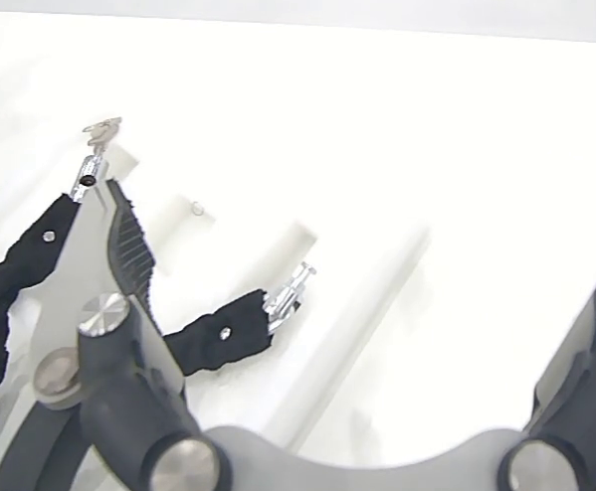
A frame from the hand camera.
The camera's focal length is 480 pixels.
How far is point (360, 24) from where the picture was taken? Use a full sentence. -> From the lens, point (360, 24) is about 1357 mm away.
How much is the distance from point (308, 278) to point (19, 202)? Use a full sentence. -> distance from point (308, 278) to point (19, 202) is roughly 256 mm
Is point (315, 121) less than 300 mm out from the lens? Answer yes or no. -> no
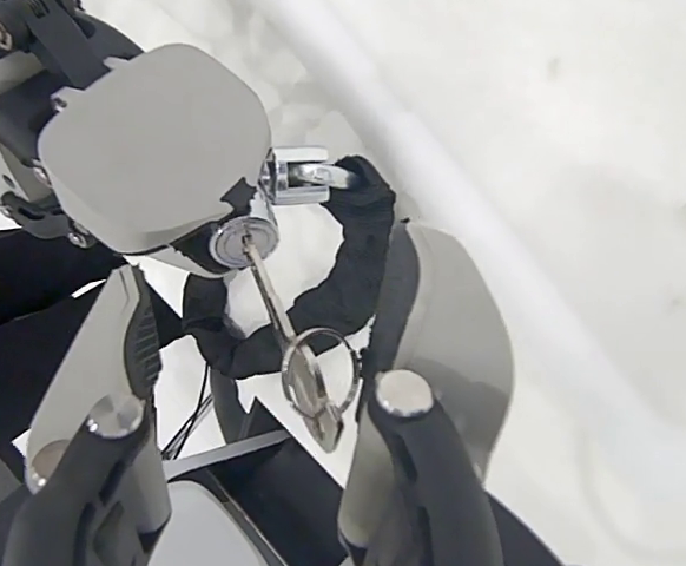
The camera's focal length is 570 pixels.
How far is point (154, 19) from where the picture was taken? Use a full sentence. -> From the lens, point (154, 19) is about 292 mm away.
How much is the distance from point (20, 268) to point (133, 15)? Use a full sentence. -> distance from point (20, 268) to point (133, 15) is roughly 523 mm
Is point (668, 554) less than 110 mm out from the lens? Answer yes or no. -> no
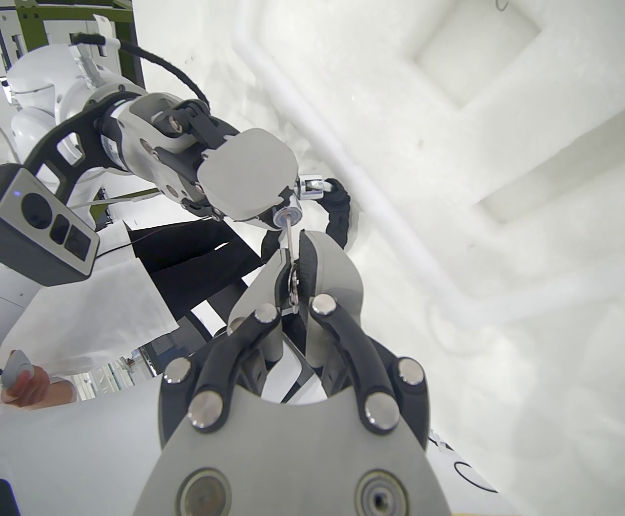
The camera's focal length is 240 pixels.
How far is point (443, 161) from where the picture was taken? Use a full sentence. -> From the lens, point (443, 161) is about 135 mm away.
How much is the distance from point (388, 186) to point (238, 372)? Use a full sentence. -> distance from point (388, 186) to point (238, 372) is roughly 149 mm
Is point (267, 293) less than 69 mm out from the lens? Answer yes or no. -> no
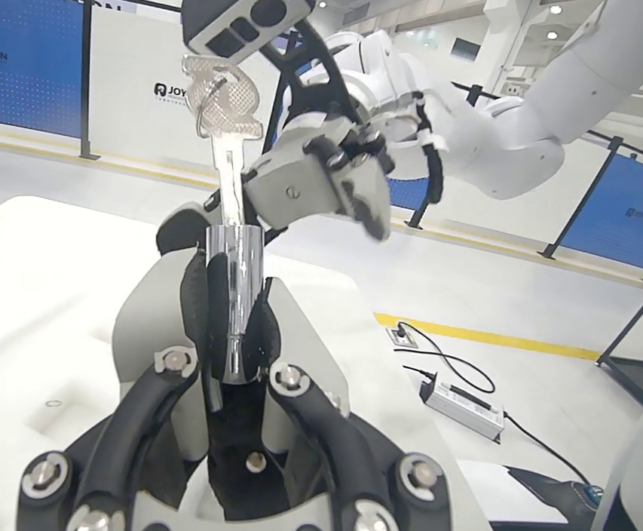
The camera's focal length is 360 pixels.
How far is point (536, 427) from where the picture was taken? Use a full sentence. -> From the lens, point (536, 427) is about 1558 mm away.
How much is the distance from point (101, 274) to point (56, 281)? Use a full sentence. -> distance from point (101, 274) to point (56, 281) is roughly 54 mm
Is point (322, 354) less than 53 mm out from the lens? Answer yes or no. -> no
